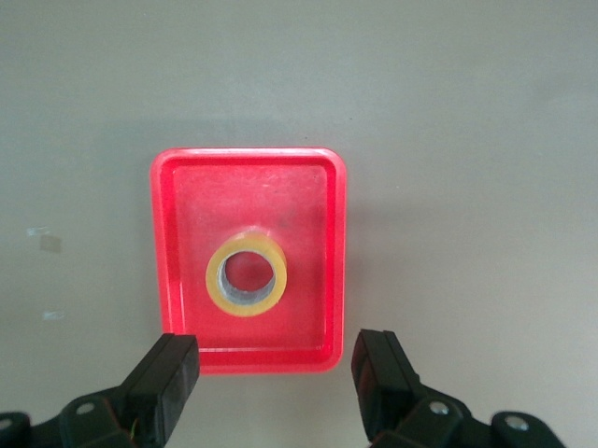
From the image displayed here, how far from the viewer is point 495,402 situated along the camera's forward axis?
23.50 inches

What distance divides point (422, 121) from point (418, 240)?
0.563ft

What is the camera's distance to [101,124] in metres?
0.497

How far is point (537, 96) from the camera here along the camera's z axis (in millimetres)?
505

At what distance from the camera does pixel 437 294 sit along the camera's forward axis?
55.7 centimetres

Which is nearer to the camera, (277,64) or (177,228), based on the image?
(277,64)

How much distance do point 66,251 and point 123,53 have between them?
29.5cm

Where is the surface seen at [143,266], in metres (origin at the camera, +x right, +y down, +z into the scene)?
(-0.236, 0.061, 0.538)

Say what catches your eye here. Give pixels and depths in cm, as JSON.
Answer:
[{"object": "red tray", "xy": [188, 234], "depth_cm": 52.9}]

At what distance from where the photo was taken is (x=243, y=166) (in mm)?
512

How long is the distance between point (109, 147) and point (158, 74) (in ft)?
0.404

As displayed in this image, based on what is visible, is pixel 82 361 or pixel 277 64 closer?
pixel 277 64

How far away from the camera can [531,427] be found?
13.2 cm

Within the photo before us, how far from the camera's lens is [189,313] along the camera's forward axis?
1.814 feet

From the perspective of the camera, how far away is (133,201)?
51.9 centimetres

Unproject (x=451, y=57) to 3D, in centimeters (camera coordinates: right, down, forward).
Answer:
(20.6, -23.1, 49.2)

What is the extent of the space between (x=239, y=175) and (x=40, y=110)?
0.934 feet

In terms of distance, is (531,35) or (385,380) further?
(531,35)
